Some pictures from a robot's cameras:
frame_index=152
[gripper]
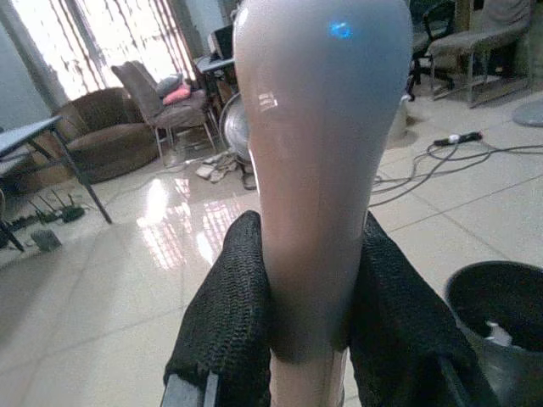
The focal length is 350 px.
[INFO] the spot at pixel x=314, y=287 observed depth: 6.5 cm
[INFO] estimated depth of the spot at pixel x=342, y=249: 6.2 cm
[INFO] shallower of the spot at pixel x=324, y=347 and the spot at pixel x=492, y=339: The spot at pixel x=324, y=347
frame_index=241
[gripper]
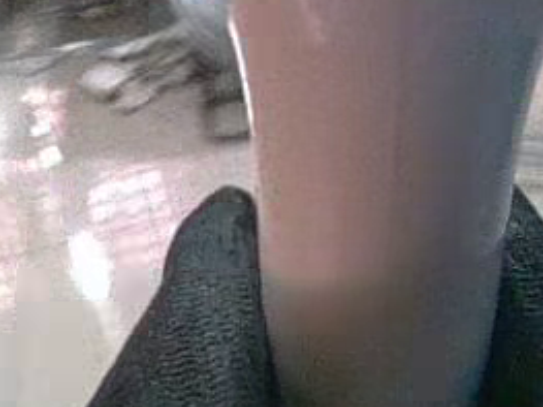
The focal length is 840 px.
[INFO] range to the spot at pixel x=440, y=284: 6.2 cm
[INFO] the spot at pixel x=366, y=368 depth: 6.5 cm
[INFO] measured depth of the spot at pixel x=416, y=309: 6.2 cm
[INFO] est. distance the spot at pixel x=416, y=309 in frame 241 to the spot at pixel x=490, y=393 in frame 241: 1.5 cm
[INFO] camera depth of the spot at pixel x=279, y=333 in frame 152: 7.3 cm
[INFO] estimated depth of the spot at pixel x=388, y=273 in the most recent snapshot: 6.0 cm
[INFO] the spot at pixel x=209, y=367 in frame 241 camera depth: 6.3 cm
